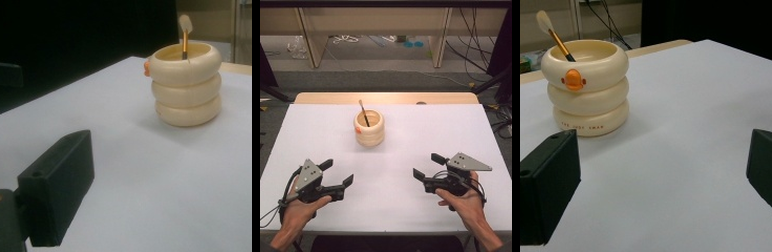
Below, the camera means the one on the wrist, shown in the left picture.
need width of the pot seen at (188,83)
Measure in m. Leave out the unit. 0.098
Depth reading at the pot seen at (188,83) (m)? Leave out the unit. 0.296
